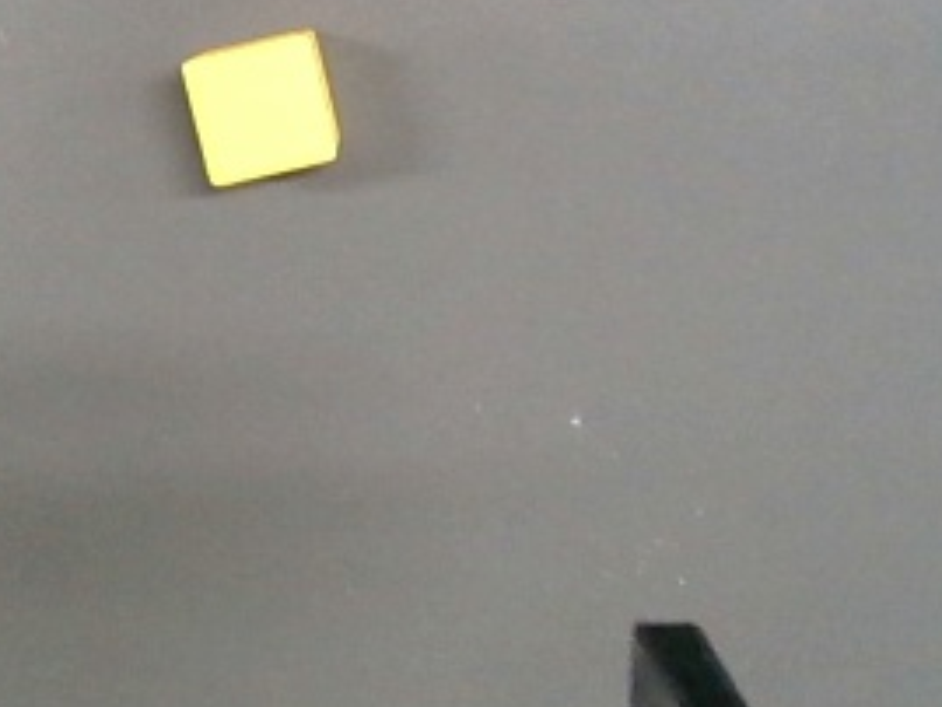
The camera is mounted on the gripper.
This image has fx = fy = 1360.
[request] Give me the width of the block, please.
a. 1.8 centimetres
b. 2.5 centimetres
c. 5.3 centimetres
d. 3.7 centimetres
[reply] c. 5.3 centimetres
[request] Guess how far the block is from the lens.
a. 51.7 centimetres
b. 34.0 centimetres
c. 22.4 centimetres
d. 78.5 centimetres
[reply] a. 51.7 centimetres
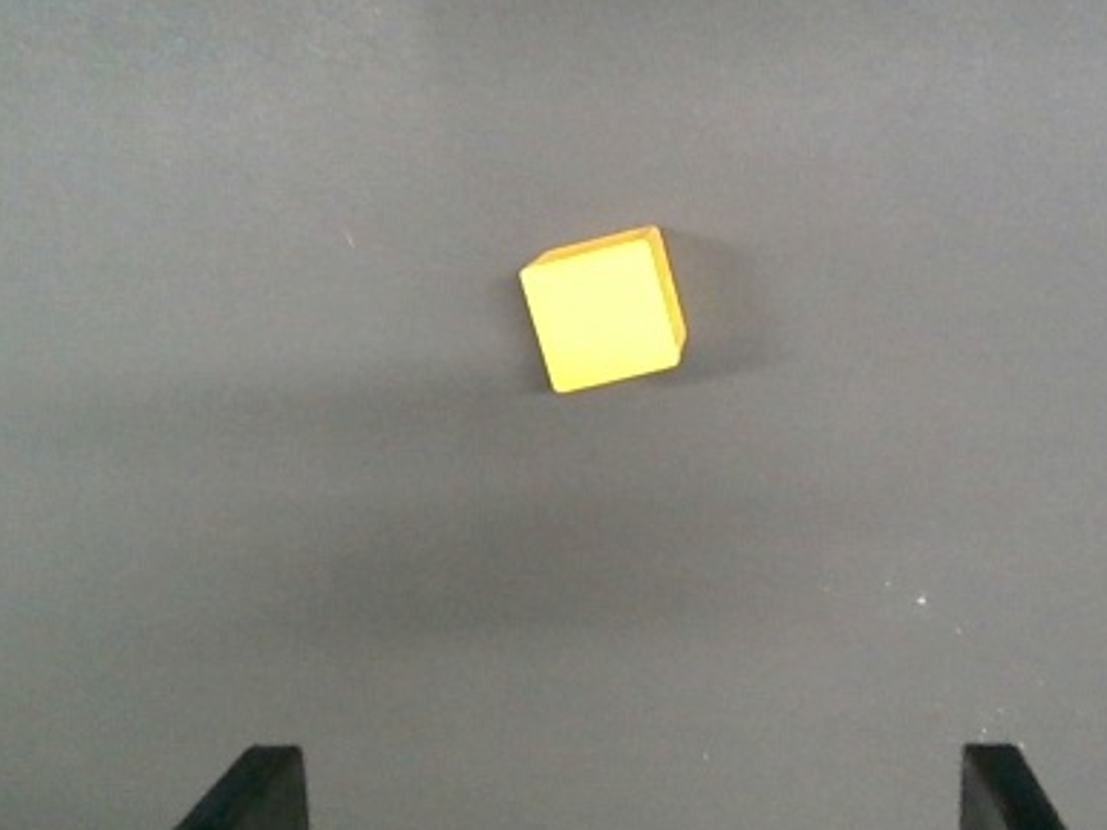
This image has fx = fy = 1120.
[request] Guess how far the block is from the lens.
a. 41.7 centimetres
b. 23.3 centimetres
c. 74.4 centimetres
[reply] a. 41.7 centimetres
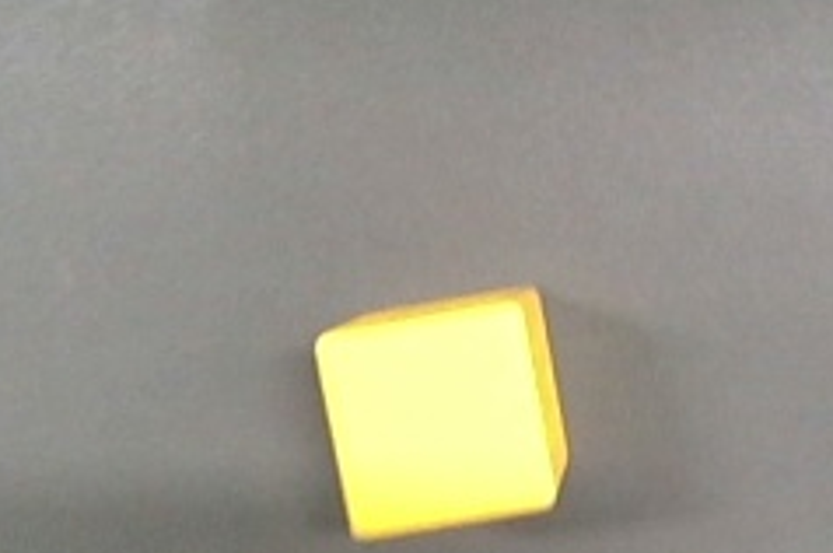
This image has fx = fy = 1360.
[request] Guess how far the block is from the lens.
a. 31.7 centimetres
b. 67.1 centimetres
c. 14.9 centimetres
[reply] a. 31.7 centimetres
